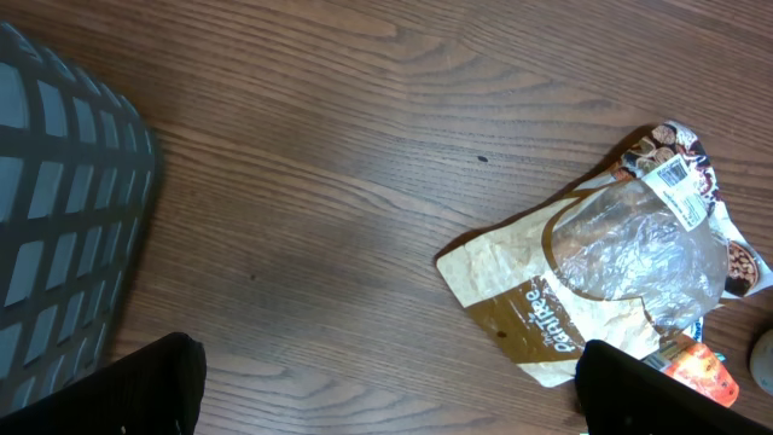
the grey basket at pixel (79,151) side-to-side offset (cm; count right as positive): -14.3
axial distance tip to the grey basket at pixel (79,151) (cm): 10.4
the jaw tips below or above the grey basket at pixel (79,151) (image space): below
